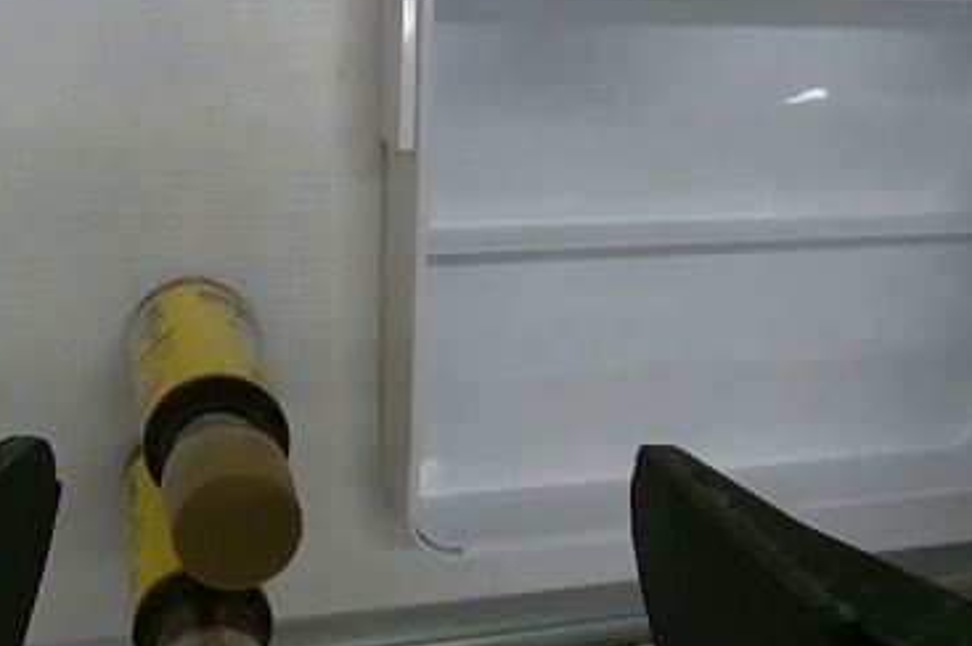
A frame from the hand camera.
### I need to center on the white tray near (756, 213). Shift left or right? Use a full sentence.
The lateral correction needed for the white tray is to the right.

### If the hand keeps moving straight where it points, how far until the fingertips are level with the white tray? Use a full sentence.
In the gripper's forward direction, the gap from the tips to the white tray measures 20.3 cm.

